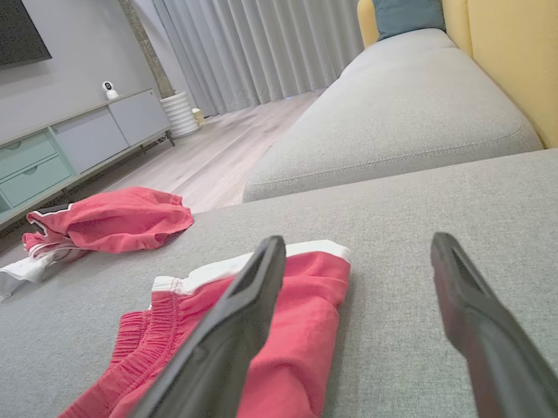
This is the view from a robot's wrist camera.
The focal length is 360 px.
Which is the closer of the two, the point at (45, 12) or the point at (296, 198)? The point at (296, 198).
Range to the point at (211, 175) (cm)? 215cm.
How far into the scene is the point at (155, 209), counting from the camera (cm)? 51cm.
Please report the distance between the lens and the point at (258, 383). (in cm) 18cm.
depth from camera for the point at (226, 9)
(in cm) 370cm.
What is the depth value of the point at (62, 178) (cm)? 245cm.
